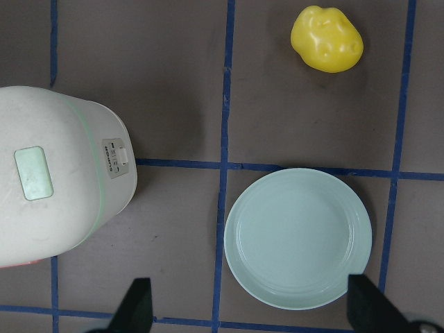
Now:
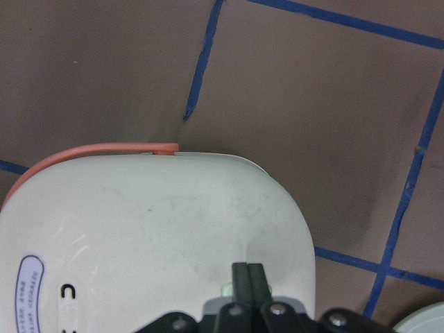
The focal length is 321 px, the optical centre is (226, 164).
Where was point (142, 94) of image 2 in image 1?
[17, 74]
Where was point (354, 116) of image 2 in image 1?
[172, 55]
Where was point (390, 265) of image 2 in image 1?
[228, 161]
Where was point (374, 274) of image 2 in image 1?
[218, 170]
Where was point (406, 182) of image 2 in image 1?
[223, 95]
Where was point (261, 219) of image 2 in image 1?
[27, 109]
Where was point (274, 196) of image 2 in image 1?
[37, 96]
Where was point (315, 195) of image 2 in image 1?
[160, 121]
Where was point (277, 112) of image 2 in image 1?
[116, 64]
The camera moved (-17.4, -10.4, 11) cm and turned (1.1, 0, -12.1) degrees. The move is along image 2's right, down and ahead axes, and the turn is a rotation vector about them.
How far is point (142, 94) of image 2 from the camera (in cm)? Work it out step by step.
Same point in image 1: (17, 74)
Lens distortion: small
Corrected for the turn = (17, 74) rotated by (-1.1, 0, 12.1) degrees = (41, 39)
Parallax in x = 41 - 142 = -101 px
Pixels from centre = 41 - 226 = -185 px
Depth = (focal length * move right - pixels from centre * move ahead) / parallax = (321 * (-17.4) - (-185) * 11) / (-101) = (-5585.4 - (-2035)) / (-101) = -3550.4 / (-101) = 35.2 cm
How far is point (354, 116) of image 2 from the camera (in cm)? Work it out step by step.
Same point in image 1: (172, 55)
Lens distortion: small
Corrected for the turn = (172, 55) rotated by (-1.1, 0, 12.1) degrees = (196, 53)
Parallax in x = 196 - 354 = -158 px
Pixels from centre = 196 - 226 = -30 px
Depth = (focal length * move right - pixels from centre * move ahead) / parallax = (321 * (-17.4) - (-30) * 11) / (-158) = (-5585.4 - (-330)) / (-158) = -5255.4 / (-158) = 33.3 cm
